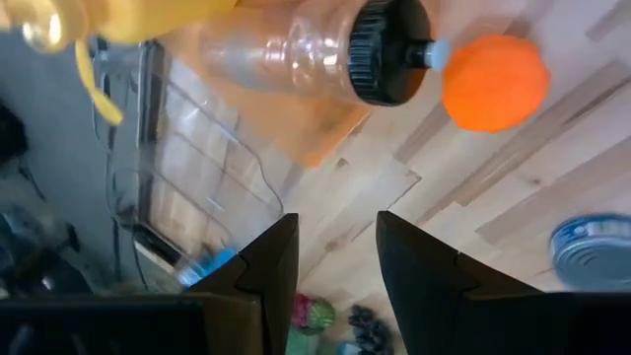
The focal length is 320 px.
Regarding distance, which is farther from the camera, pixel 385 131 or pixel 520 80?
pixel 385 131

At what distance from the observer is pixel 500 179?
0.322m

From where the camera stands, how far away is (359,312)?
560 mm

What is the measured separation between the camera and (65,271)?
4143 mm

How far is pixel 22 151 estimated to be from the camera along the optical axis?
3.010m

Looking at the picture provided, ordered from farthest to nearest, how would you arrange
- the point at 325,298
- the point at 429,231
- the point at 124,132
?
the point at 325,298
the point at 124,132
the point at 429,231

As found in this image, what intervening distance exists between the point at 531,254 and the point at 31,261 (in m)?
5.379

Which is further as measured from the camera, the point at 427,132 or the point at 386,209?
the point at 386,209

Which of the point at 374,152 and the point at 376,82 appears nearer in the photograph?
the point at 376,82

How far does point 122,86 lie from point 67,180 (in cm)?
347.5

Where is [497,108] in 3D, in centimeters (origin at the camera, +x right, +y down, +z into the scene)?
(13.6, -5.1, 23.4)

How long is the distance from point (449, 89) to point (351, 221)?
9.90 inches

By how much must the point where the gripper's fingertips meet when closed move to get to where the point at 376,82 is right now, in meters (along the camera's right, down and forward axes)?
(0.027, -0.075, 0.081)

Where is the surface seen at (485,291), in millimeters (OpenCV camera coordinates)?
(31, 21, 57)

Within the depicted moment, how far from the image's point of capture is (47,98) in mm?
2399

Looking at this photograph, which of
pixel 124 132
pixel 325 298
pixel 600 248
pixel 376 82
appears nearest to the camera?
pixel 376 82

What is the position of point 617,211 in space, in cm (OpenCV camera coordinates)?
(27.9, 3.1, 29.0)

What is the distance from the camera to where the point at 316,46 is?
0.212 m

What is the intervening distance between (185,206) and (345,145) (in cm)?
40.2

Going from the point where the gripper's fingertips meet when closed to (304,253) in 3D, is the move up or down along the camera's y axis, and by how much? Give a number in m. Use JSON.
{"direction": "down", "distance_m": 0.112}

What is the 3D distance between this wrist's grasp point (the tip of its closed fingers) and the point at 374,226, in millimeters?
342

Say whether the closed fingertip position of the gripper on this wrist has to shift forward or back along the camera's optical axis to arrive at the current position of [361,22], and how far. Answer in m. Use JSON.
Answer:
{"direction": "forward", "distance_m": 0.077}

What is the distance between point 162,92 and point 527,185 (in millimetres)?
480

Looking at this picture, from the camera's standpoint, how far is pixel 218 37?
0.920ft

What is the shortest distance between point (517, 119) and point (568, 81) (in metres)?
0.064

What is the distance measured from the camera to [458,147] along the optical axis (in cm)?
32.2

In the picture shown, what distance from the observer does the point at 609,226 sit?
0.284 meters
